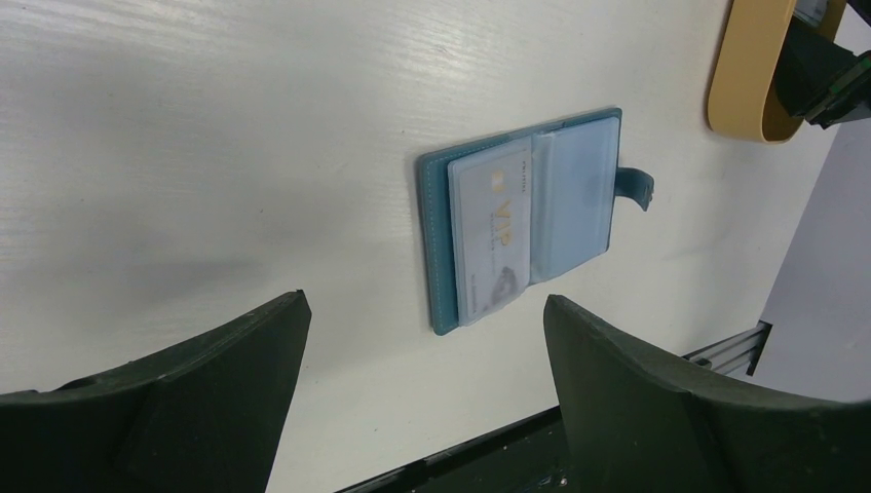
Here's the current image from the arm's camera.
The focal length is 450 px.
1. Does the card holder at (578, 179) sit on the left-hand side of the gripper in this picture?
no
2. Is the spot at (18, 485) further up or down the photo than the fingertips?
down
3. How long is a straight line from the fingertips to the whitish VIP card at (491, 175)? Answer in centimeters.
~10.5 cm
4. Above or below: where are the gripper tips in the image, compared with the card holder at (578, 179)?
below
